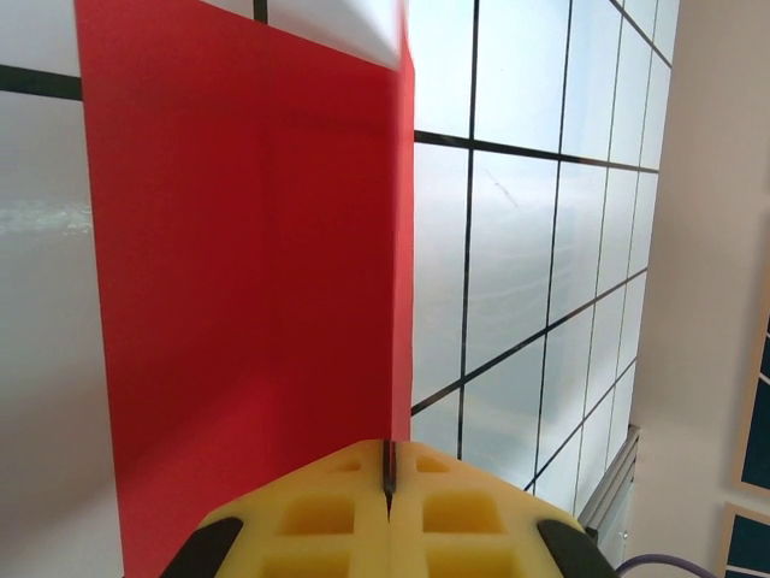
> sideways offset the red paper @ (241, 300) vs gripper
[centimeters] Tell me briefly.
Just about 3.6 centimetres to the left.
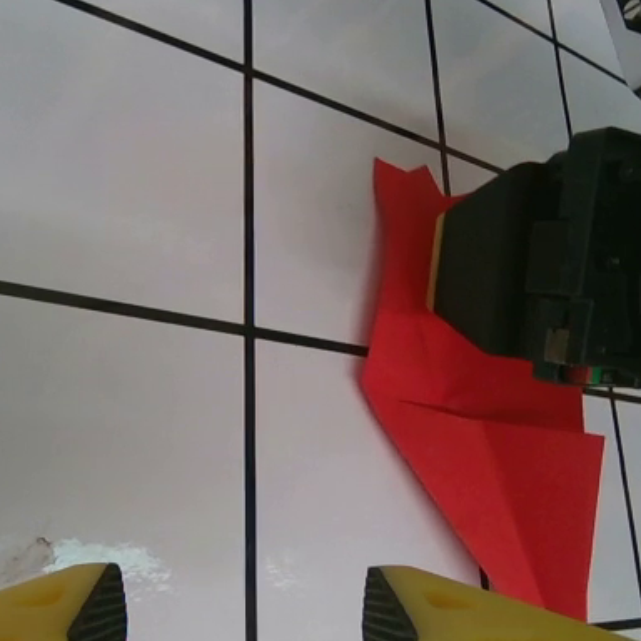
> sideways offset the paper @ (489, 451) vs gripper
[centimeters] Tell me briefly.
Just about 9.5 centimetres to the right.
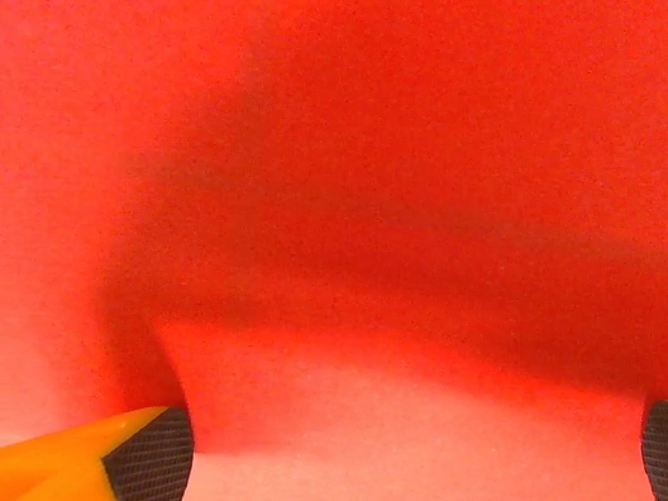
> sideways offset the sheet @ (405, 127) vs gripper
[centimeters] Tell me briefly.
Just about 0.2 centimetres to the left.
